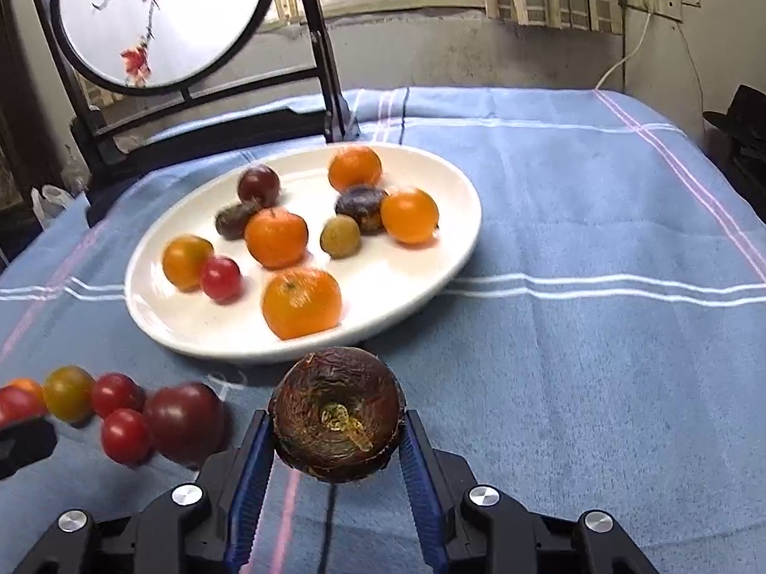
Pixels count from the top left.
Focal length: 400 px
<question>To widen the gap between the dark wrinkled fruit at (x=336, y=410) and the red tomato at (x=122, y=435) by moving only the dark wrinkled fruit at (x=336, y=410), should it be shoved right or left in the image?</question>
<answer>Right.</answer>
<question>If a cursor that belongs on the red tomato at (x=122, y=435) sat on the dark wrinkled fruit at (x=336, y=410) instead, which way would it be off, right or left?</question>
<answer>Right.</answer>
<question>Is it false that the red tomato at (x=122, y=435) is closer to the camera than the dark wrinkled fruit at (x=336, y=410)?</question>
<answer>Yes.</answer>
